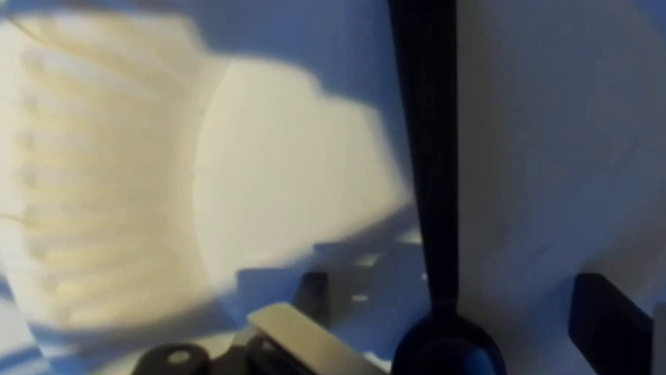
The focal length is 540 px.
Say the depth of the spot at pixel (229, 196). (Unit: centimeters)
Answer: 14.3 centimeters
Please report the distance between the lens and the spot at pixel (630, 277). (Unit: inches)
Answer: 6.1 inches
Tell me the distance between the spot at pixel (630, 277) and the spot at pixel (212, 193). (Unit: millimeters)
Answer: 122 millimeters
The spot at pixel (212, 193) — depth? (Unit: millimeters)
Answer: 143 millimeters
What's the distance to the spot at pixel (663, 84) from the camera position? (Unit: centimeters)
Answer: 13.5 centimeters
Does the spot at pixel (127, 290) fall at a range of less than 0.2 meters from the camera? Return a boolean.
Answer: true
